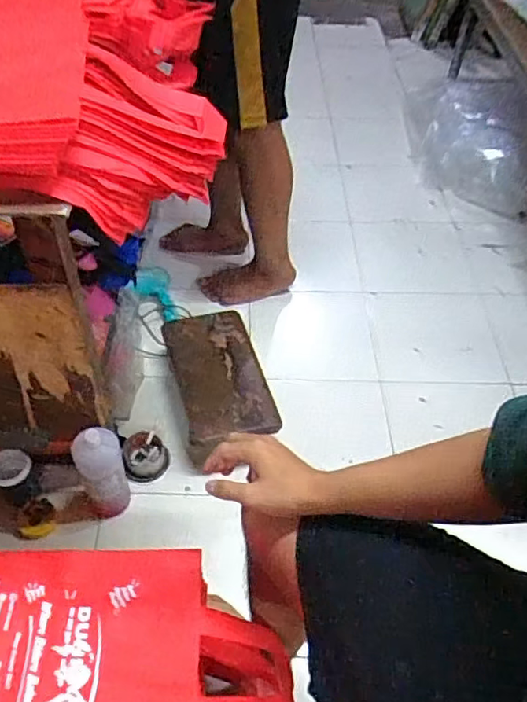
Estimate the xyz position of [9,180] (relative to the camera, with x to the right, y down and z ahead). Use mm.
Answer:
(-203, -135, 459)

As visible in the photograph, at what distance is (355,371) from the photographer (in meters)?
1.710

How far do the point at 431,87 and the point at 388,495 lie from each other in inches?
85.36

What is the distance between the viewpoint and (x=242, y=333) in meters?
1.375

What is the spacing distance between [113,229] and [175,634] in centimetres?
46.6

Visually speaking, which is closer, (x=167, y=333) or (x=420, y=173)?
(x=167, y=333)

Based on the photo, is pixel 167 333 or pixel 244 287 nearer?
pixel 167 333

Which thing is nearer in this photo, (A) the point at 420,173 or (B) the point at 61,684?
(B) the point at 61,684

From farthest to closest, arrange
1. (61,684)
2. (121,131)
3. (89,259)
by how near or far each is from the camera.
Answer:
(89,259) > (61,684) > (121,131)

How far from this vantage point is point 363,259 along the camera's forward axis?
1.748 m

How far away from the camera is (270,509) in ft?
1.896

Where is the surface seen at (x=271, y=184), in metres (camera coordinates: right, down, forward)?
(0.017, -0.425, 1.530)

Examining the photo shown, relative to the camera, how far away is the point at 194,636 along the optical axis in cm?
66.5

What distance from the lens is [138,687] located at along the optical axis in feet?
2.037

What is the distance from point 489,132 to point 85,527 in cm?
170.9

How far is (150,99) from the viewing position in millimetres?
595

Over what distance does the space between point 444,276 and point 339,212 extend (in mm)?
399

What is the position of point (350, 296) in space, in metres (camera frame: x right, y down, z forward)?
(0.235, -0.146, 1.639)

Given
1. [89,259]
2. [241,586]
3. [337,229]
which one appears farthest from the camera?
[337,229]

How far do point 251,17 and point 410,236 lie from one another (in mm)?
948

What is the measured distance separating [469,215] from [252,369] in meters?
1.027

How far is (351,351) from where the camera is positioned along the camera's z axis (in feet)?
5.564

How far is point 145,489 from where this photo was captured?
1.189 m
